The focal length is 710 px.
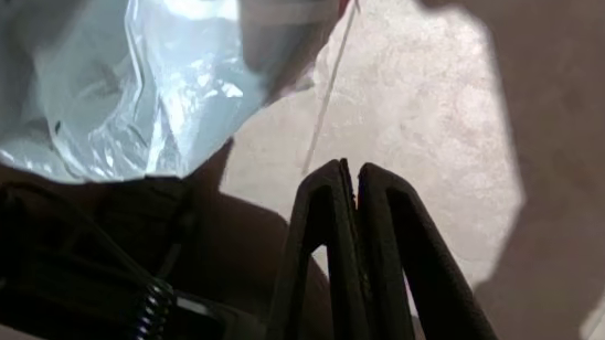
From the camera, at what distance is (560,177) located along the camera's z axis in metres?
0.600

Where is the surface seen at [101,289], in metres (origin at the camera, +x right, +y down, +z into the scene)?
(-0.134, 0.080, 0.469)

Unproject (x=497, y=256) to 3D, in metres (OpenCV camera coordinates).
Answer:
(0.179, 0.080, 0.647)

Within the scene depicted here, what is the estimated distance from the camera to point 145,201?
0.602 meters

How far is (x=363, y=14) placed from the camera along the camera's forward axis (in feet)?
1.852

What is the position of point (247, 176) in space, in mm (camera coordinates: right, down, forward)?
(-50, 6, 652)

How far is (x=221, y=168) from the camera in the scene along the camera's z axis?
0.656 m

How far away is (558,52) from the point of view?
551mm

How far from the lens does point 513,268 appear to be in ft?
2.130

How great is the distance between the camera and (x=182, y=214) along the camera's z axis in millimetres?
615

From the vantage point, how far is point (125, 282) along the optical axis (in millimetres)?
480

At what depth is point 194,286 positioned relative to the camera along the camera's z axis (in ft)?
2.018
